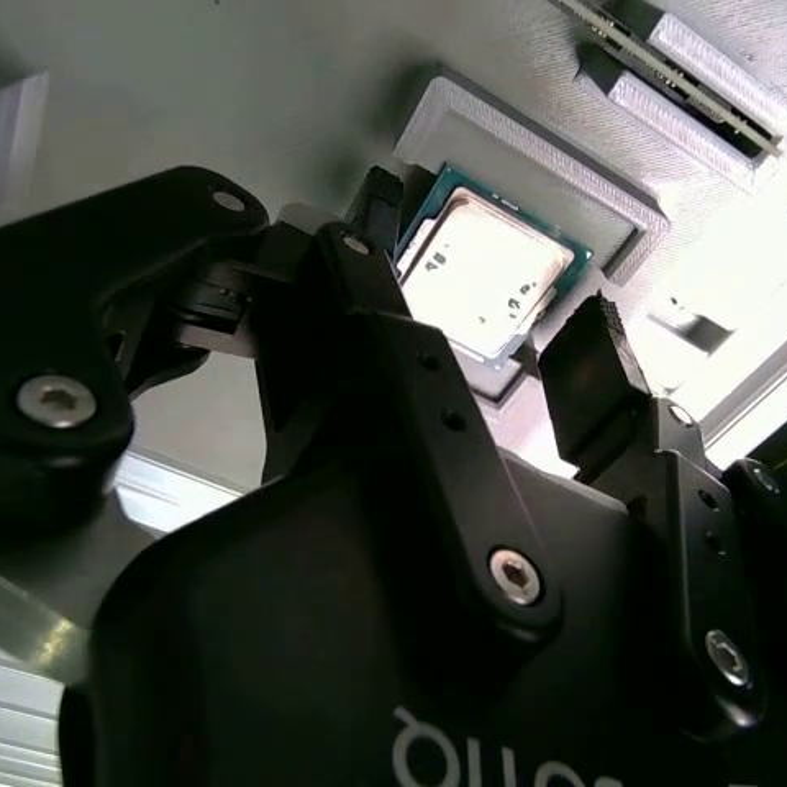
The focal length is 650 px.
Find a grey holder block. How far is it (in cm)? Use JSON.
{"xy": [466, 130], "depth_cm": 12.7}
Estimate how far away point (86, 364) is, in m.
0.07
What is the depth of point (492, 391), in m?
0.17
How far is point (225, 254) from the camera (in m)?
0.10
